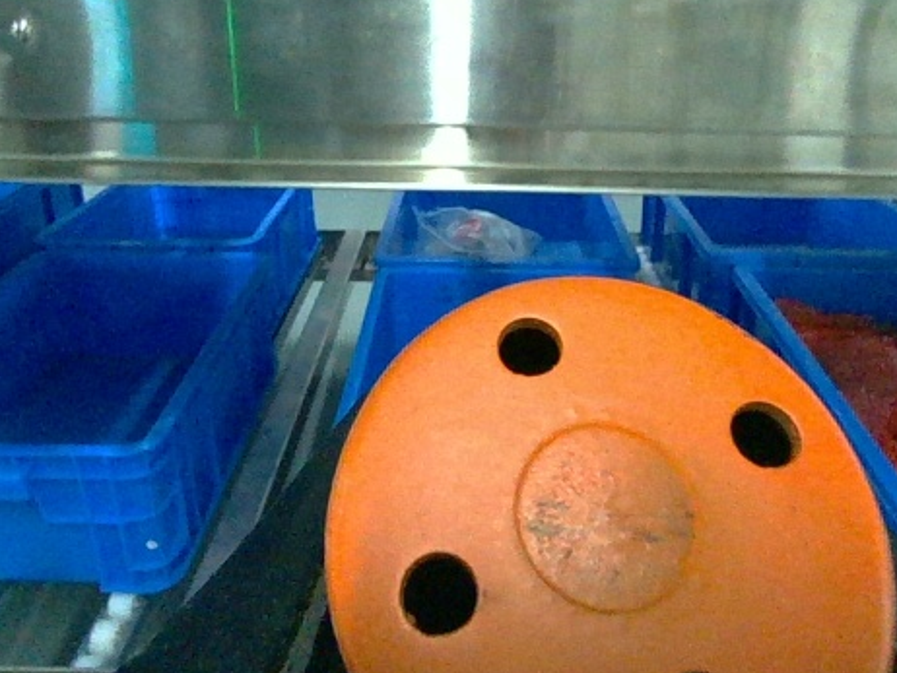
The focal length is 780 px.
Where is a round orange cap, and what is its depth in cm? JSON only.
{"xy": [606, 501], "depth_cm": 6.4}
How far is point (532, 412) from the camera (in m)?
0.067
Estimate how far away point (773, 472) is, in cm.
6.6
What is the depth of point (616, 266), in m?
0.965
